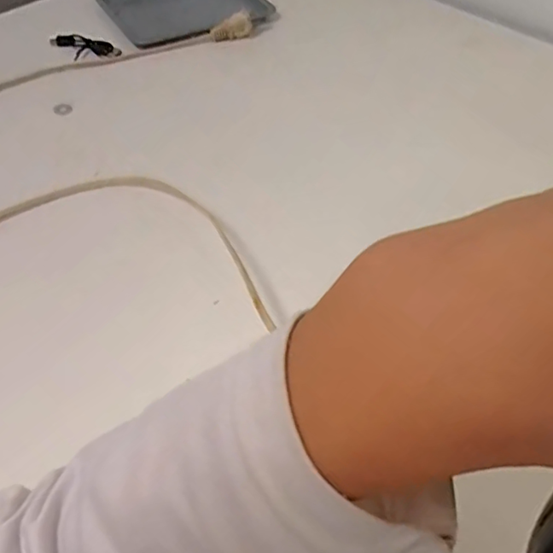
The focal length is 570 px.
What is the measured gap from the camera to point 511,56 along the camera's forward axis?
677 mm

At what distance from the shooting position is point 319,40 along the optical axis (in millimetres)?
642

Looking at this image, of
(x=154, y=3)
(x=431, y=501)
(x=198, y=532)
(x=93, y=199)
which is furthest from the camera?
(x=154, y=3)

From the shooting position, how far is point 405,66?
684 millimetres

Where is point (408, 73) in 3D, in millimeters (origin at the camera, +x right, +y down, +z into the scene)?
(153, -237, 689)

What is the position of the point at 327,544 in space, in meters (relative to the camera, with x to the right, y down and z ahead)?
(0.011, 0.059, 0.123)

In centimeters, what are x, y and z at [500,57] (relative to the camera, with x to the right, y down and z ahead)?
(25.5, -25.0, 68.0)

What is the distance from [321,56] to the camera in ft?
2.137

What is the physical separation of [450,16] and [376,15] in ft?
0.274

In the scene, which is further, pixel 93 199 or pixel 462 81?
pixel 462 81

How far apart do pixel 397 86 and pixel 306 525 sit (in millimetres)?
651

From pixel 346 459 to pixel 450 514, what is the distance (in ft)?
0.280

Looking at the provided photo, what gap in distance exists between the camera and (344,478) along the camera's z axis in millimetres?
111

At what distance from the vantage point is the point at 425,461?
4.13 inches

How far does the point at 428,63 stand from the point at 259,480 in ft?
2.164

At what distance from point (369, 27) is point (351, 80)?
0.190ft

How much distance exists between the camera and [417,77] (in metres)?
0.692

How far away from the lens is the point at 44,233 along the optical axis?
427 millimetres

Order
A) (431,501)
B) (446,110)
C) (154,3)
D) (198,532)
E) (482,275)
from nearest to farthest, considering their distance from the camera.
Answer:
(482,275) < (198,532) < (431,501) < (154,3) < (446,110)

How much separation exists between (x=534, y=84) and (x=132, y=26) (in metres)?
0.460

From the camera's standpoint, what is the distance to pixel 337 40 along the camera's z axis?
0.649 metres

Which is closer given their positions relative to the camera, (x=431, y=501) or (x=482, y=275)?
(x=482, y=275)

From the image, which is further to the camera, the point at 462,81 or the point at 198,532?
the point at 462,81
